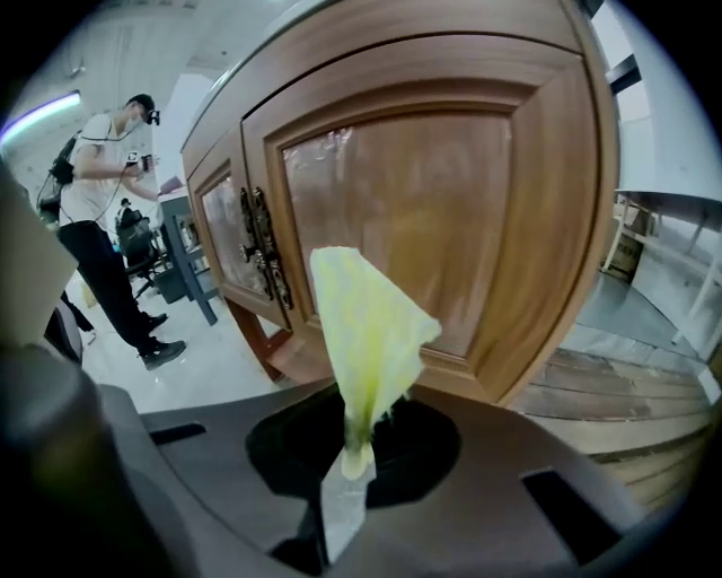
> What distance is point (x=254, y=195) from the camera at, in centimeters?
Around 15 centimeters.
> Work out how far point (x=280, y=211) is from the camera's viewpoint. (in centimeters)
About 15 centimeters.
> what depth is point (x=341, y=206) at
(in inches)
Depth: 5 inches.
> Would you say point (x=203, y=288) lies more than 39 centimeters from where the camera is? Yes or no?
yes
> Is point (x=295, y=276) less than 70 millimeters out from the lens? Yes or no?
no
